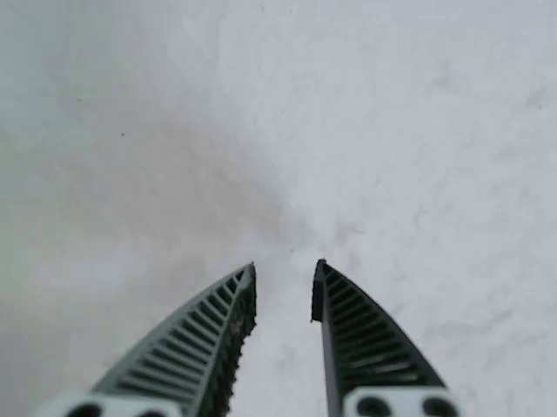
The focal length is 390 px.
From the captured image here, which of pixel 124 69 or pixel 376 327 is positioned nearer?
pixel 376 327

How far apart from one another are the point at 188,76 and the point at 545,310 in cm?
15.4

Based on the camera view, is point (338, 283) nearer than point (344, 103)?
Yes

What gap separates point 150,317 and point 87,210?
0.04 metres

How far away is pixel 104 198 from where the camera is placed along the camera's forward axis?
0.462 ft

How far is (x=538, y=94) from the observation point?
138 mm

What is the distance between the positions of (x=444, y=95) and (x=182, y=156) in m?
0.09

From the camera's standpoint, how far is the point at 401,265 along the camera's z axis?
143mm

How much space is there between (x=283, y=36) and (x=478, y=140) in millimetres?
77

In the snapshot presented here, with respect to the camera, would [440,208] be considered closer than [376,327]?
No

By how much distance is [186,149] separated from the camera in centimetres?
13.9

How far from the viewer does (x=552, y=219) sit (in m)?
0.14

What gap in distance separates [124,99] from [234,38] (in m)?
0.04

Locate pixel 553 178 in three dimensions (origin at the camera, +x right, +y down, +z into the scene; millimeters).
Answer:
(98, -11, 140)

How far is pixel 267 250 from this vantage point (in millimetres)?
142

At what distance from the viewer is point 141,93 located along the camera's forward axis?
0.14 meters

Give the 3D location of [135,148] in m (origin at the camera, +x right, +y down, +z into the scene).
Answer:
(-0.050, -0.022, 0.139)

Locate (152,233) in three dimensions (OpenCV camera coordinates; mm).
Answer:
(-45, 9, 142)

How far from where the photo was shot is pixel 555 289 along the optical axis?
14.4 cm

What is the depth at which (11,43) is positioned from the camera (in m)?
0.14

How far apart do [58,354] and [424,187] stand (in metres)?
0.15
